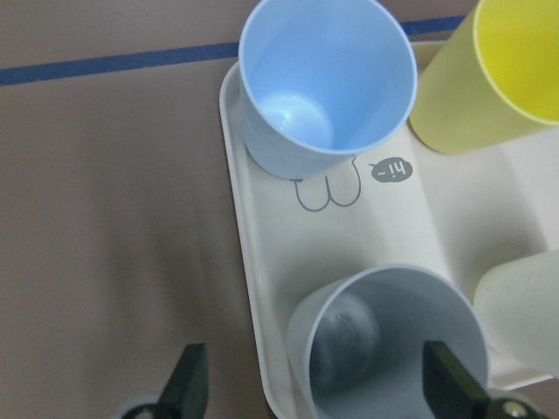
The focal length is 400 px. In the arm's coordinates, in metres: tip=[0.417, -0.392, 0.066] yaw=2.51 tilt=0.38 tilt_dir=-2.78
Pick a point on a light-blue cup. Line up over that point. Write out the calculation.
Light-blue cup: pixel (328, 73)
Going straight down, the gripper lands at: (307, 353)
Error right in the picture: about 0.022 m
Error up in the picture: about 0.141 m
Picture right, in the arm's axes = (cos(yaw), sin(yaw)) = (cos(2.51), sin(2.51)) = (-0.807, 0.590)
Picture up, in the arm's axes = (-sin(yaw), cos(yaw)) = (-0.590, -0.807)
Move = error right * picture right + error up * picture up = 0.022 * (-0.807, 0.590) + 0.141 * (-0.590, -0.807) = (-0.101, -0.101) m
Target = tip + move = (0.417, -0.392) + (-0.101, -0.101) = (0.316, -0.493) m
Length of the move = sqrt((-0.101)^2 + (-0.101)^2) = 0.143 m
Lined up already (within 0.02 m)? 0.143 >= 0.02, so no
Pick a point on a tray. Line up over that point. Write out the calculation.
Tray: pixel (455, 216)
Going straight down, the gripper lands at: (307, 353)
Error right in the picture: about 0.117 m
Error up in the picture: about 0.072 m
Picture right, in the arm's axes = (cos(yaw), sin(yaw)) = (cos(2.51), sin(2.51)) = (-0.807, 0.590)
Picture up, in the arm's axes = (-sin(yaw), cos(yaw)) = (-0.590, -0.807)
Move = error right * picture right + error up * picture up = 0.117 * (-0.807, 0.590) + 0.072 * (-0.590, -0.807) = (-0.137, 0.011) m
Target = tip + move = (0.417, -0.392) + (-0.137, 0.011) = (0.280, -0.381) m
Length of the move = sqrt((-0.137)^2 + 0.011^2) = 0.137 m
Lined up already (within 0.02 m)? 0.137 >= 0.02, so no
